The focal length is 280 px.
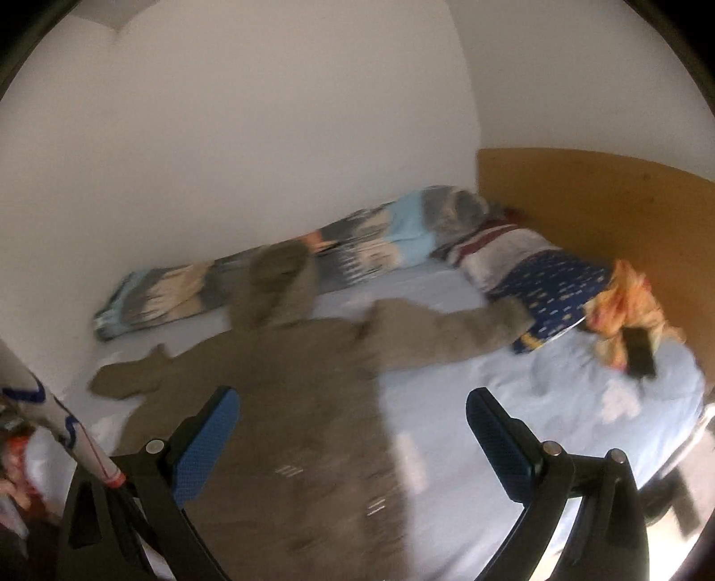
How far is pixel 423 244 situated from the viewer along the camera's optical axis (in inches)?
34.31

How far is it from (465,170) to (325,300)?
1041 mm

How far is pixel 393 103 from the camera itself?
1.035m

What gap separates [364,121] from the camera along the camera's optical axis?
1074mm

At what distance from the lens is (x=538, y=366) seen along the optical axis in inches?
17.22

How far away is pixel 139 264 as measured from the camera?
122.0cm

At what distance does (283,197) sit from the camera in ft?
4.005

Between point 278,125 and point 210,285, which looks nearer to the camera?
point 210,285

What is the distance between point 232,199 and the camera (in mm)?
1189

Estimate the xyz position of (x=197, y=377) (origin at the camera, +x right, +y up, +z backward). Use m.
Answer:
(-0.349, -0.156, -0.535)

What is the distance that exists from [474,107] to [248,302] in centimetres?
143.1

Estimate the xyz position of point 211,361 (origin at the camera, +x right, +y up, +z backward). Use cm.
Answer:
(-33.9, -12.6, -59.0)

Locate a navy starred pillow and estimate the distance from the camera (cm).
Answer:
(554, 286), 51.6 cm

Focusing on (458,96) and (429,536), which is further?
(458,96)

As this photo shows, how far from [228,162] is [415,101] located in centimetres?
95.9

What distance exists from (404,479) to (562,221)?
93.2 centimetres

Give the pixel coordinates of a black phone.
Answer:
(641, 358)

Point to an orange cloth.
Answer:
(626, 291)

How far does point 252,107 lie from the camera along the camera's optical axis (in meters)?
0.976

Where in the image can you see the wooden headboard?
[603,201]

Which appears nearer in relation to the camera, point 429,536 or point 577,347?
point 429,536
